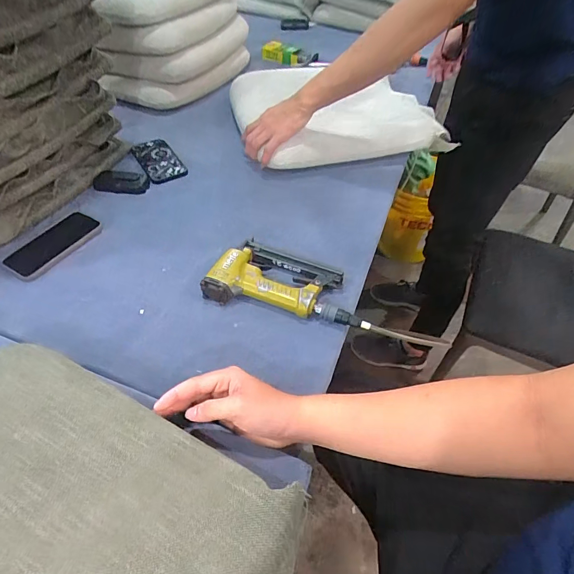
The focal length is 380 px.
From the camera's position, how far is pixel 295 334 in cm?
58.0

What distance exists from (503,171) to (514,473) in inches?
30.24

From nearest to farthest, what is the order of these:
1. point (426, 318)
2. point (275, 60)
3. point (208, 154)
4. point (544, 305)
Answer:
1. point (208, 154)
2. point (544, 305)
3. point (275, 60)
4. point (426, 318)

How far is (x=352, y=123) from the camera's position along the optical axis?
0.86m

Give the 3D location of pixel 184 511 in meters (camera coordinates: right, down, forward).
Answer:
(-0.095, 0.209, 0.358)

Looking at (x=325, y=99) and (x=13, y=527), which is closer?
(x=13, y=527)

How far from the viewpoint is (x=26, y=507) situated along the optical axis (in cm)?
35.4

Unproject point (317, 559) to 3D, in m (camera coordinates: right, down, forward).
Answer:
(0.085, 0.751, 1.059)

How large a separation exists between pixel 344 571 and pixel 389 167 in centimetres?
105.9

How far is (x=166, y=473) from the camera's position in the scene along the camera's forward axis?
1.243 ft

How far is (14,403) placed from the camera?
0.42 m

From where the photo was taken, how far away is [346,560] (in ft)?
3.46

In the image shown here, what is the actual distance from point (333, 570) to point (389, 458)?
85.0cm

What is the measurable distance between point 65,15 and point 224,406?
72.6 centimetres

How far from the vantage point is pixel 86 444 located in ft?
1.30

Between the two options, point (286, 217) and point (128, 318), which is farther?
point (286, 217)

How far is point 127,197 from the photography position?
31.79 inches

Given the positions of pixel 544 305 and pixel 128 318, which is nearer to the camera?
pixel 128 318

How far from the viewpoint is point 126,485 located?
14.52 inches

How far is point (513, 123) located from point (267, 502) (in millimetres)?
932

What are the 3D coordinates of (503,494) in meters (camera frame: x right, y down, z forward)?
(0.256, 0.245, 0.454)

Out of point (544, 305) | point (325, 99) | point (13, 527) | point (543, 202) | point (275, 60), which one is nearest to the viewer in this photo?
point (13, 527)

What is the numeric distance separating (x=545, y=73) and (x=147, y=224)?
2.863 feet
